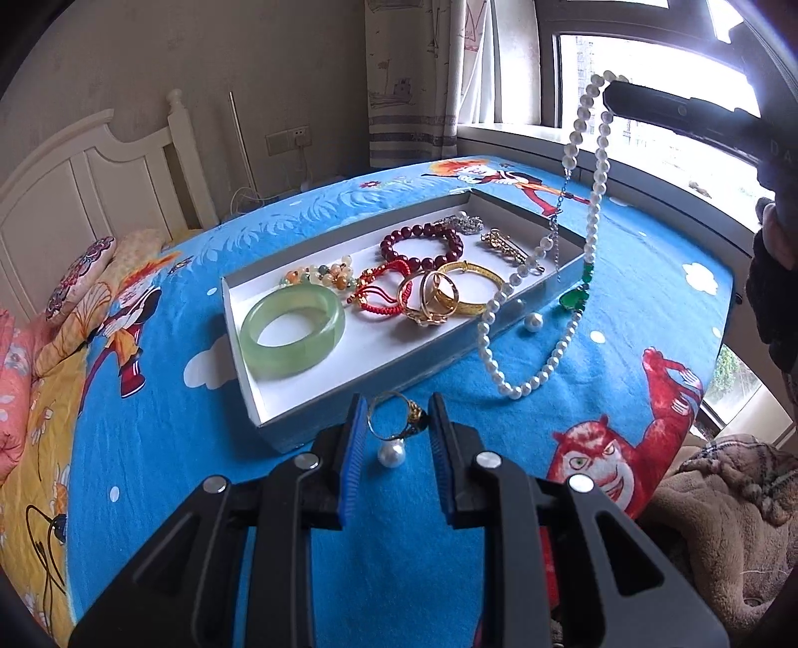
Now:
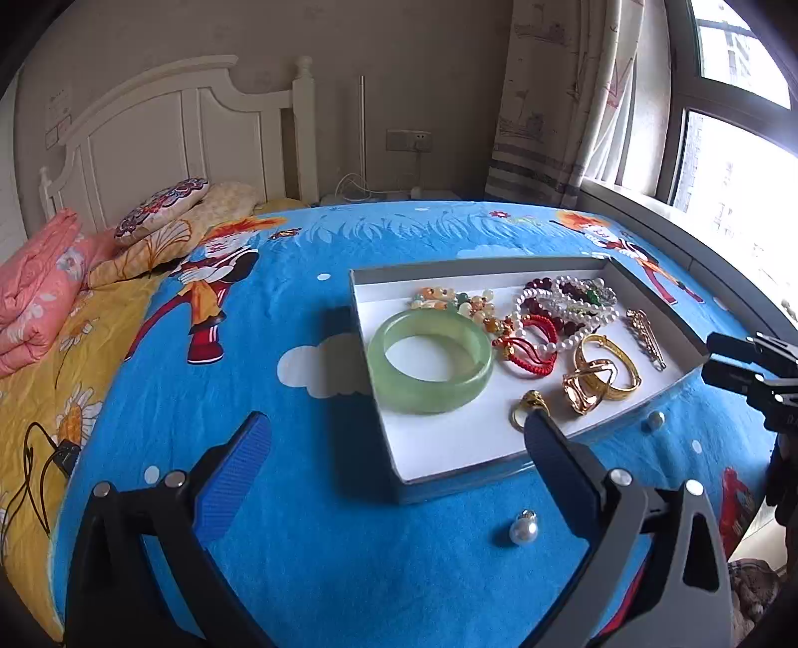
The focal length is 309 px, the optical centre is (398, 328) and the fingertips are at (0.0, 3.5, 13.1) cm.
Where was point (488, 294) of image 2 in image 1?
[346, 260]
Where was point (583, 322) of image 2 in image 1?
[440, 255]
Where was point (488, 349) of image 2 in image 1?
[334, 304]
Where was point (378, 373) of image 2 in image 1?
[248, 353]
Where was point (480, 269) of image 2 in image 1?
[336, 239]
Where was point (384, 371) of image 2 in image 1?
[251, 350]
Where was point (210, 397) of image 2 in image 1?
[141, 416]
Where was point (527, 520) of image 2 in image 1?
[390, 443]
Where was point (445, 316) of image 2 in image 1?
[299, 290]
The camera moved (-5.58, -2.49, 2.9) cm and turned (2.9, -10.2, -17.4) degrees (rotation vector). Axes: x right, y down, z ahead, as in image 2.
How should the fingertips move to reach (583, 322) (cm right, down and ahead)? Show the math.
Match in image 1: (440, 255)
Lens distortion: too large to triangulate
Estimated depth ≈ 21.1 cm
Right of the camera ≈ 14.6 cm
Down from the camera ≈ -0.4 cm
Offset = (right, down, depth) − fingertips = (14.6, -0.4, 21.1) − (0.0, 3.5, 13.1) = (14.6, -3.9, 8.0) cm
Would closing now pinch that exact spot? no
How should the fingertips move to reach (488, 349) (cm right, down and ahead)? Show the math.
Match in image 1: (334, 304)
Lens distortion: small
Corrected for the turn = (334, 304) rotated by (-2.9, 10.2, 17.4) degrees = (397, 310)
Parallax in x = 397 − 488 = -91 px
Pixels from centre = 397 − 398 = -1 px
Depth = (focal length × move right − pixels from centre × move ahead) / parallax = (309 × (-5.58) − (-1) × 2.9) / (-91) = (-1724.22 − (-2.9)) / (-91) = -1721.32 / (-91) = 18.9 cm
Right of the camera ≈ 5.7 cm
Down from the camera ≈ 1.3 cm
Offset = (right, down, depth) − fingertips = (5.7, 1.3, 18.9) − (0.0, 3.5, 13.1) = (5.7, -2.2, 5.8) cm
Would closing now pinch that exact spot? no
